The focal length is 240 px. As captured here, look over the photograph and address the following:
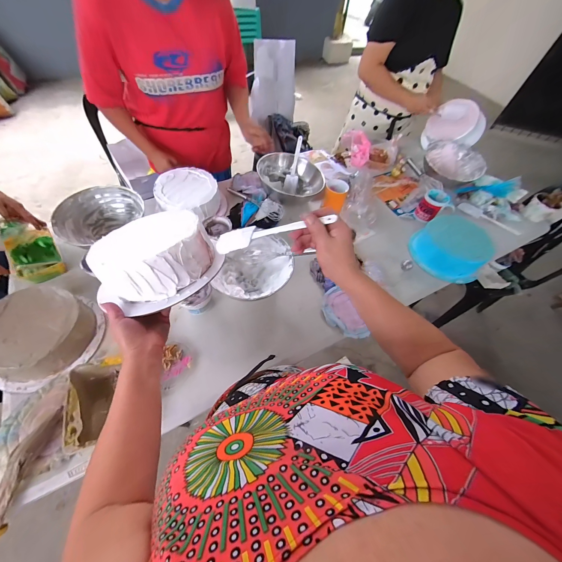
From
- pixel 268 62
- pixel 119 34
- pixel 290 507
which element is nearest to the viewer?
pixel 290 507

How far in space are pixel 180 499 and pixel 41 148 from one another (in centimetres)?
272.2

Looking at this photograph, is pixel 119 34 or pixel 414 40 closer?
pixel 119 34

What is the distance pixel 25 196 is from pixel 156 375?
7.382 ft

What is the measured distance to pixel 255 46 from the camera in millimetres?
1319

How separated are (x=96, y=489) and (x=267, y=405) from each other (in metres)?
0.212

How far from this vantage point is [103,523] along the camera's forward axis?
25.5 centimetres

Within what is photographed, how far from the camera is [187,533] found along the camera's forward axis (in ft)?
0.587

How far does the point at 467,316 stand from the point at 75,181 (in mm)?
2723

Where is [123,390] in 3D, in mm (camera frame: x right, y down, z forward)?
(-219, 151, 339)

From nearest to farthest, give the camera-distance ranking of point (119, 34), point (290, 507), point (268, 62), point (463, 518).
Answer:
point (463, 518), point (290, 507), point (119, 34), point (268, 62)

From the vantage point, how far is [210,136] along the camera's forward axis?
37.04 inches

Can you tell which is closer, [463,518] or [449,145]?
[463,518]

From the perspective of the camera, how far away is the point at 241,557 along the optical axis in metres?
0.155

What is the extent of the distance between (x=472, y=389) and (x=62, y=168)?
8.419ft

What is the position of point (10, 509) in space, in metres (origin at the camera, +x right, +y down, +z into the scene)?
(-0.478, 0.404, 0.431)

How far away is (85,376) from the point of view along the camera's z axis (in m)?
0.522

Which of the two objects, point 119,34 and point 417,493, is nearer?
point 417,493

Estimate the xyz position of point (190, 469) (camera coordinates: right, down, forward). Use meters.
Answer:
(-0.084, 0.174, 0.226)

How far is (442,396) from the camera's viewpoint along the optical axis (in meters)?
0.264

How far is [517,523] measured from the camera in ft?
0.474

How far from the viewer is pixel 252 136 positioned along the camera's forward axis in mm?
882

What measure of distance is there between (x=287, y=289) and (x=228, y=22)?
0.809 meters
